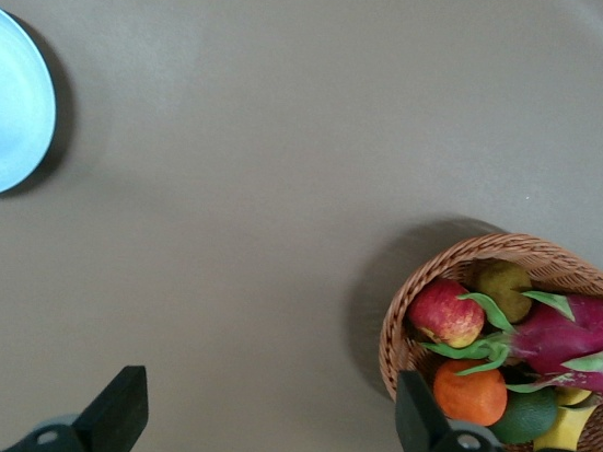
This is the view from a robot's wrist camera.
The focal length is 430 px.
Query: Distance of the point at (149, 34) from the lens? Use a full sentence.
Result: The point at (149, 34) sits 43.6 cm from the camera.
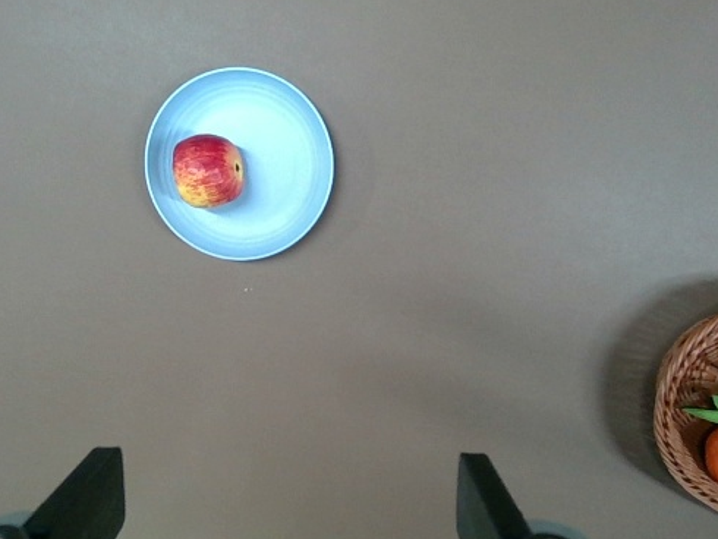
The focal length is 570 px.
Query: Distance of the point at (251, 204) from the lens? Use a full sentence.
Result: The point at (251, 204) sits 61.3 cm from the camera.
